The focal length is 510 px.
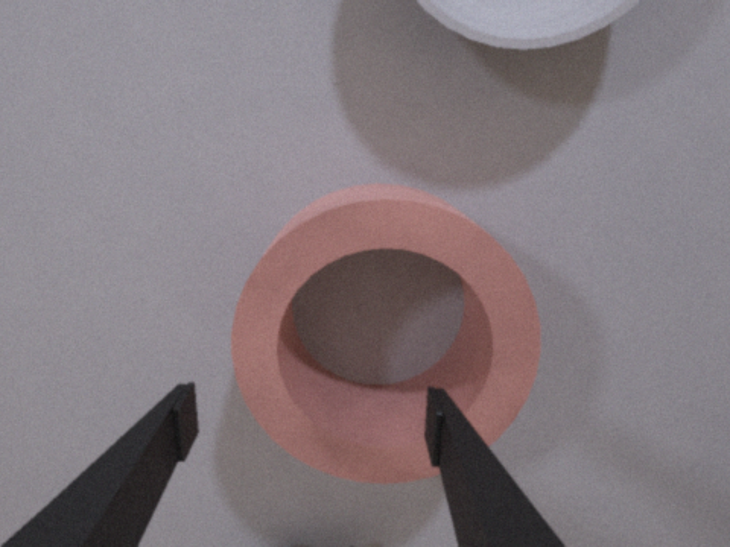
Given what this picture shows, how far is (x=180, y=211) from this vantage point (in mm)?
215

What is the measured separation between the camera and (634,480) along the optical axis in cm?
25.6

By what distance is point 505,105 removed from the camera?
0.678ft

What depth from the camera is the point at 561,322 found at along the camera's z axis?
23.3 centimetres

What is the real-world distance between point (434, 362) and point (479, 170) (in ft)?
0.28

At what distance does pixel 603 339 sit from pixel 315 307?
12.8cm

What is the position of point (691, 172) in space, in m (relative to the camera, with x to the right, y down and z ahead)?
(0.130, -0.041, 0.216)

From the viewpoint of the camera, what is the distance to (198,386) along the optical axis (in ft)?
0.78

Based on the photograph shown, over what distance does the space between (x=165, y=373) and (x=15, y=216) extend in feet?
0.31

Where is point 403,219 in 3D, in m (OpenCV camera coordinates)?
(0.012, -0.018, 0.169)

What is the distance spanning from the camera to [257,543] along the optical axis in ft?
0.86

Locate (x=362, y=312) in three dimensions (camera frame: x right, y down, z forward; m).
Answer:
(-0.001, 0.017, 0.229)

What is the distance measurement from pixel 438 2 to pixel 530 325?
11.4 centimetres

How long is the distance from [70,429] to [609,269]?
0.26 meters

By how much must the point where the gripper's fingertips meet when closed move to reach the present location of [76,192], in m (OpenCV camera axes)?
(-0.107, -0.074, 0.063)

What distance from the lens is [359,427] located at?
0.20 metres

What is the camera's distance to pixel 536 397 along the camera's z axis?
24.3 centimetres

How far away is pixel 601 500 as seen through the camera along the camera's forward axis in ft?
0.85

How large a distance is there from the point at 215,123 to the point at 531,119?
126 millimetres
